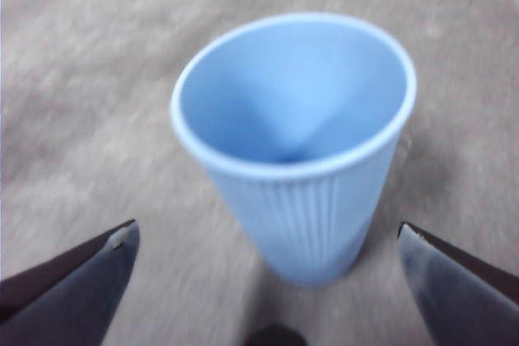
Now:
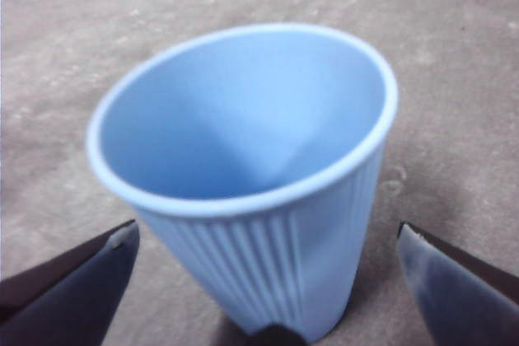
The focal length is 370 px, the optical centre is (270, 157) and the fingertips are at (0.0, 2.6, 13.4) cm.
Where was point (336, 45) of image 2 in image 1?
[362, 37]
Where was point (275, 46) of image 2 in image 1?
[309, 35]
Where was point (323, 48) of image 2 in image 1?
[350, 38]
